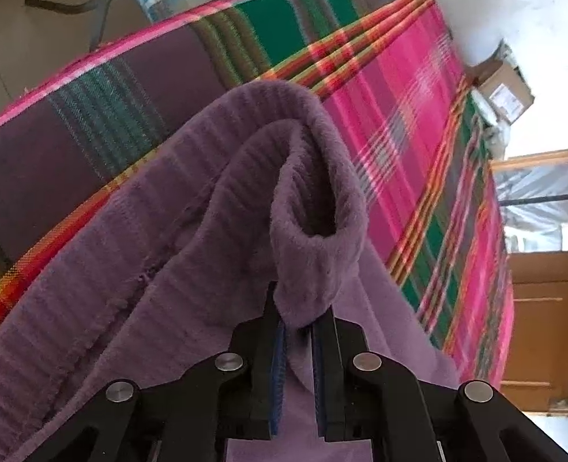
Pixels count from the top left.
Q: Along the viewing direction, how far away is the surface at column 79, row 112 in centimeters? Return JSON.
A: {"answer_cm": 9.4}
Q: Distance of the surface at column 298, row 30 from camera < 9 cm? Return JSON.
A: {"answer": false}
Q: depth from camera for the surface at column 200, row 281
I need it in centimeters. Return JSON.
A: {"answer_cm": 11.3}
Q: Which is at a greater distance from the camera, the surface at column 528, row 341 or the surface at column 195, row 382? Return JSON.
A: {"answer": "surface at column 528, row 341"}
